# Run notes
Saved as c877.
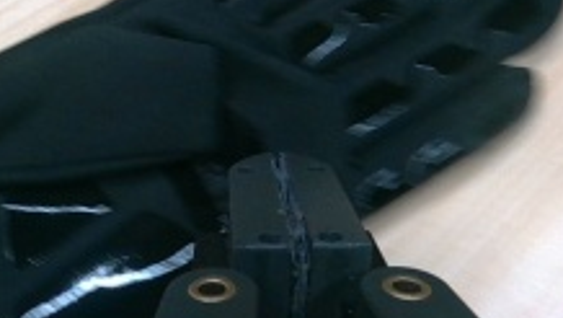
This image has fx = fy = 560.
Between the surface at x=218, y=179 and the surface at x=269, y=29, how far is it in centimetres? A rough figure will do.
5

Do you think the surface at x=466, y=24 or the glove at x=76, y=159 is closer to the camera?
glove at x=76, y=159

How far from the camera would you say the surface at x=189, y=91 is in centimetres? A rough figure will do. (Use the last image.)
17

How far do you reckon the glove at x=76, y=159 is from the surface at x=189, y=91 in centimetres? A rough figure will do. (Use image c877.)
4

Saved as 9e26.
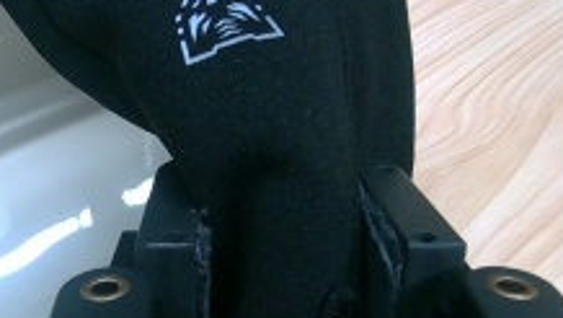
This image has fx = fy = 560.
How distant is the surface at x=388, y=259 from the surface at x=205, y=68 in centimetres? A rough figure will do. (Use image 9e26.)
4

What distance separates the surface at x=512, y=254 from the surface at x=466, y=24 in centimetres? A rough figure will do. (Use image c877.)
7

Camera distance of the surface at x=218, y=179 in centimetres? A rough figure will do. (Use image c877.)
16

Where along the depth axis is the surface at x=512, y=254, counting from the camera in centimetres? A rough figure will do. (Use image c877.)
15

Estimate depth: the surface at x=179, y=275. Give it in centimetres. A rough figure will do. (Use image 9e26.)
8

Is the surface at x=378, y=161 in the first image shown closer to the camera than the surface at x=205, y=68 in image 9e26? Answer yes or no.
No

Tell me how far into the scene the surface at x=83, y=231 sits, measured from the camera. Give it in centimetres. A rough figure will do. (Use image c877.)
14

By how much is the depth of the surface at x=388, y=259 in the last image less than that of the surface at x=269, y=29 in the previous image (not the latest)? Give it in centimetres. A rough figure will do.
9

